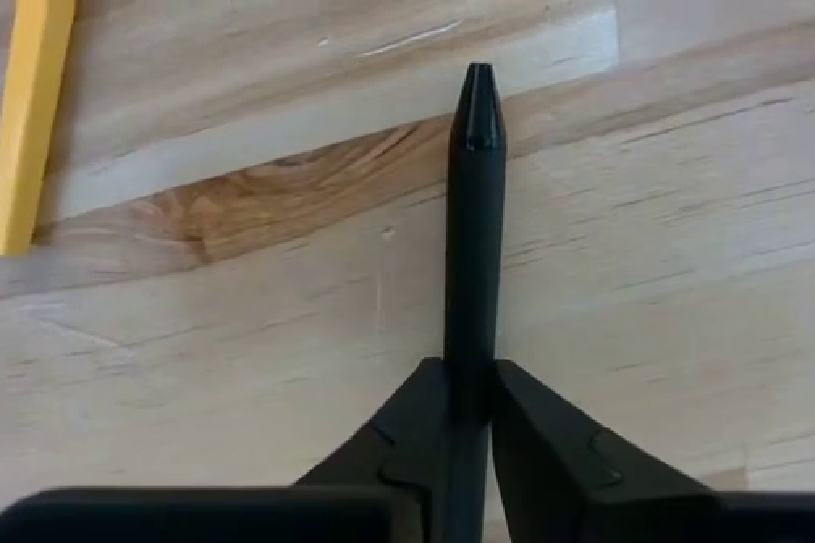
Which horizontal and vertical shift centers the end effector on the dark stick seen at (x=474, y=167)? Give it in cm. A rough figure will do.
left: 0, up: 5
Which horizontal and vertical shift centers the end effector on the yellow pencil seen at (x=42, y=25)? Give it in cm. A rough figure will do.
left: 7, up: 7
